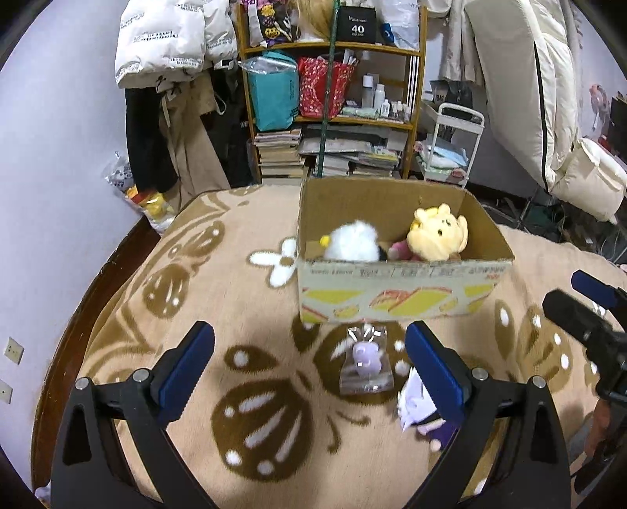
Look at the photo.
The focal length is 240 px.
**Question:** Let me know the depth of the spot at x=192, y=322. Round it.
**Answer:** Looks like 28 centimetres.

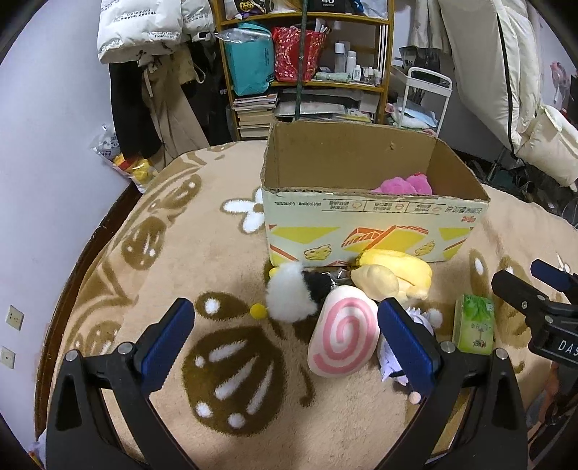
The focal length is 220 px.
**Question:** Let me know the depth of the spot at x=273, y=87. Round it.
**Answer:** Looks like 82 centimetres.

